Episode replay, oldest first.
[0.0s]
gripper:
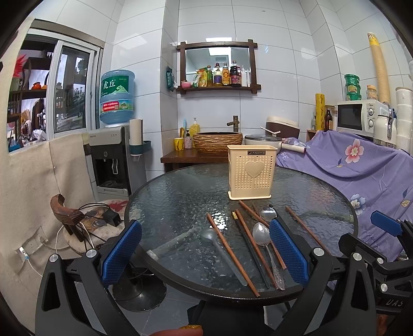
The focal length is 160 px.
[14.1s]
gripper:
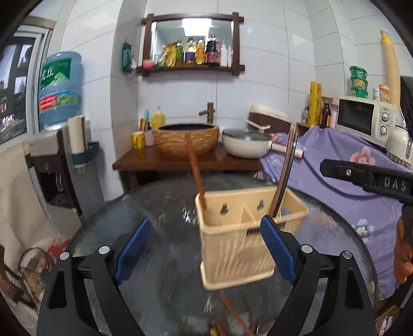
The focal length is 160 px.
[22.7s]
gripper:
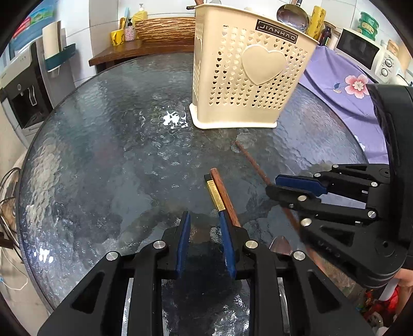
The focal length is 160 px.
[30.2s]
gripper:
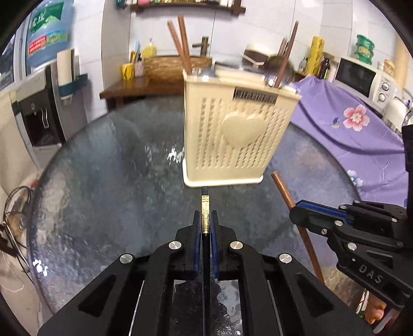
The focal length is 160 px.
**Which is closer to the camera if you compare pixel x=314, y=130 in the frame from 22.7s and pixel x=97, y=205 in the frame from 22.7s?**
pixel x=97, y=205 in the frame from 22.7s

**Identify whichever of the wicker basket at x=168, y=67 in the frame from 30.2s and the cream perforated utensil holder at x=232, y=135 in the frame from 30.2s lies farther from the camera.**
wicker basket

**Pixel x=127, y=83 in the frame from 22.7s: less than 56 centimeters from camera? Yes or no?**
yes

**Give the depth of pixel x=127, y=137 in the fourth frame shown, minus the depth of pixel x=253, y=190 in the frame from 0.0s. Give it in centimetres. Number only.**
-14.2

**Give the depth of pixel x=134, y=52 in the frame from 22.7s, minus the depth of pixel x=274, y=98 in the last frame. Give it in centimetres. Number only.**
34.3

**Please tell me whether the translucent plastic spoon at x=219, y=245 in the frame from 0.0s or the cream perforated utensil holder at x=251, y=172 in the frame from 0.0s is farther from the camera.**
cream perforated utensil holder

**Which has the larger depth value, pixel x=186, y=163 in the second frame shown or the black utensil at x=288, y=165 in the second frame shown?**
pixel x=186, y=163 in the second frame shown

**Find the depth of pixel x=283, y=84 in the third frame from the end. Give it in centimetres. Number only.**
101.5

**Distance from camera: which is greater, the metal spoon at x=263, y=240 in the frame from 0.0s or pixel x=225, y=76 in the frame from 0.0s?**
pixel x=225, y=76 in the frame from 0.0s

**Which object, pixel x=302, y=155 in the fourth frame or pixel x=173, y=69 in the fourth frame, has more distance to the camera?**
pixel x=173, y=69 in the fourth frame

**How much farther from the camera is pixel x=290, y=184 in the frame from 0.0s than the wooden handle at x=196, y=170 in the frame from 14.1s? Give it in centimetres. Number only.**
35.9

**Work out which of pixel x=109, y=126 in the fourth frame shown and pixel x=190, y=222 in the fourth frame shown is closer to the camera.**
pixel x=190, y=222 in the fourth frame shown

